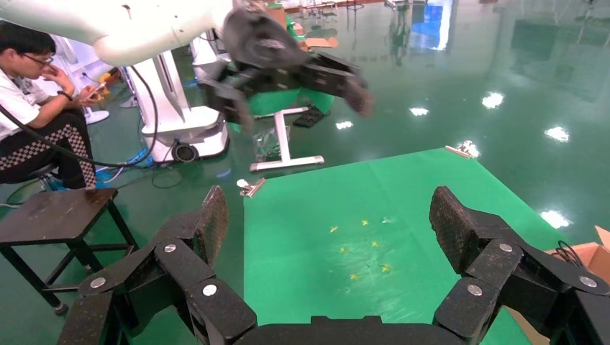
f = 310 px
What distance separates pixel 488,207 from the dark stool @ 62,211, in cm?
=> 148.9 cm
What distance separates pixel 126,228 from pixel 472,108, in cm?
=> 258.7 cm
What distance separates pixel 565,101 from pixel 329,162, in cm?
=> 197.5 cm
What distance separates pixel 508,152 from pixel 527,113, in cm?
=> 64.0 cm
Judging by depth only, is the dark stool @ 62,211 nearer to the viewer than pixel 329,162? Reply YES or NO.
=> YES
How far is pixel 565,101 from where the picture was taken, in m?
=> 2.476 m
